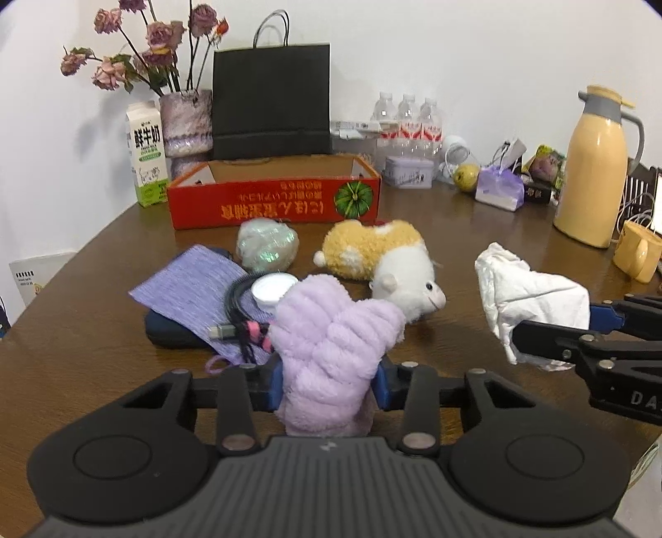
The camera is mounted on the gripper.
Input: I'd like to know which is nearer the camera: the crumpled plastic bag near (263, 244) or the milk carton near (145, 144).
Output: That's the crumpled plastic bag.
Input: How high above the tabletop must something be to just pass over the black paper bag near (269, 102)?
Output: It reaches 306 millimeters.
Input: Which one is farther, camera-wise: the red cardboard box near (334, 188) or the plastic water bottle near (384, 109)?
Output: The plastic water bottle is further away.
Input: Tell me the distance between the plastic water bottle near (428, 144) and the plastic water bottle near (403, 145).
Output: Best guess: 68 millimeters.
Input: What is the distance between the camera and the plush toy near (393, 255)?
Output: It's about 266 millimeters away.
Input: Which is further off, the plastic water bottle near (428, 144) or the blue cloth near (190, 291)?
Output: The plastic water bottle is farther.
